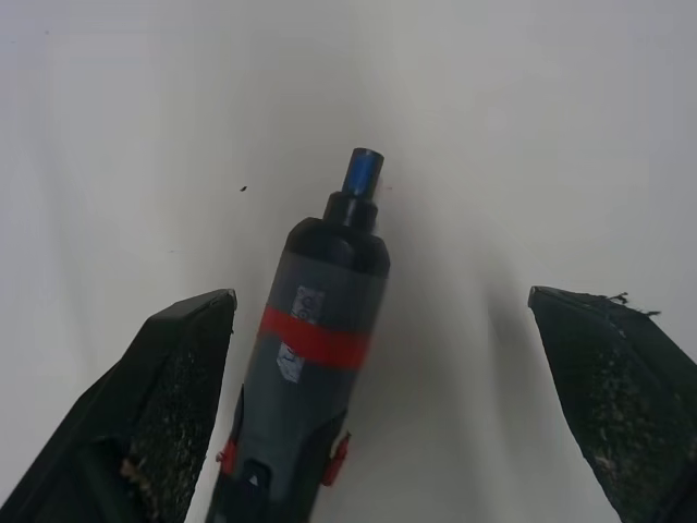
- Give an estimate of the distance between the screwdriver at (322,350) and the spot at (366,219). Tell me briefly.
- approx 0.038 m
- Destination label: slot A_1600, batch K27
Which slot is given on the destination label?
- The slot given is A_1600.
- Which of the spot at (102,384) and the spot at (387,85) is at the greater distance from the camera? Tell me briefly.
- The spot at (387,85), I'd say.
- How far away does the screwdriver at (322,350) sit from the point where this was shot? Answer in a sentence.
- The depth is 0.114 m.
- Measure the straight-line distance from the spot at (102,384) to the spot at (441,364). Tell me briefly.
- Approximately 0.099 m.
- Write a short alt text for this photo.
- A dark handheld tool lies on a pale surface in view of an open gripper.
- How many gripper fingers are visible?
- Two gripper fingers
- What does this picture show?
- A dark grey and black tool with a red band and a blue-tinted tip rests on a whitish surface, with worn black gripper jaws on either side.
